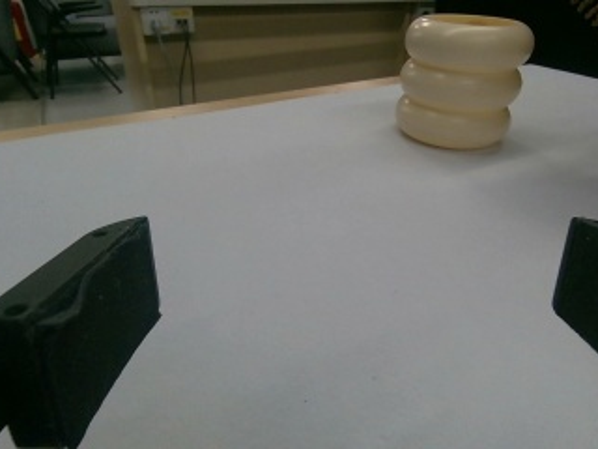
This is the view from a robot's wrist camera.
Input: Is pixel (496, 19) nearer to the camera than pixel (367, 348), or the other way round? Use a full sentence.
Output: Of pixel (367, 348) and pixel (496, 19), the one in front from the camera's view is pixel (367, 348).
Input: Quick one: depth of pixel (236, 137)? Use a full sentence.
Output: The camera sees pixel (236, 137) at a depth of 15.0 inches.
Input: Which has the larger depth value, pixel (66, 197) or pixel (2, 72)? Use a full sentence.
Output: As for pixel (66, 197) and pixel (2, 72), the farther away is pixel (2, 72).
